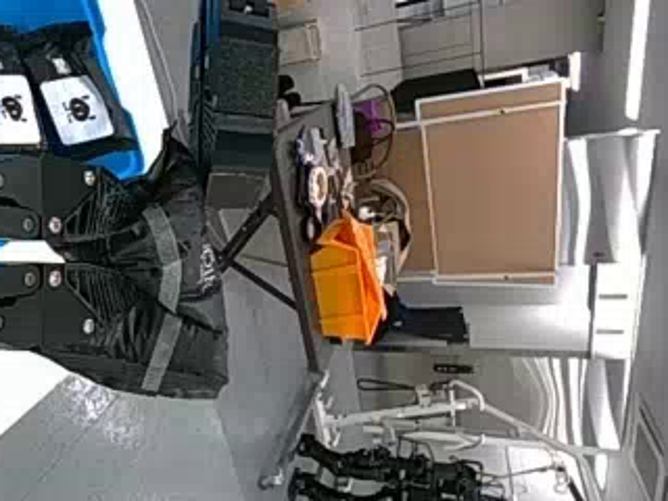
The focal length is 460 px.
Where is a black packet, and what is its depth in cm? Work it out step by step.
Position in the image: (86, 124)
Endpoints: (41, 102), (107, 82)
Apparent size = √((107 − 41)² + (102 − 82)²) = 69 px
True size ≈ 7.1 cm
Depth = focal length × true size / apparent size = 460 × 7.1 / 69 = 47.3 cm
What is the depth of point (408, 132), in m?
3.243
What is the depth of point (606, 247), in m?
3.807
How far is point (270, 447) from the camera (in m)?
2.759
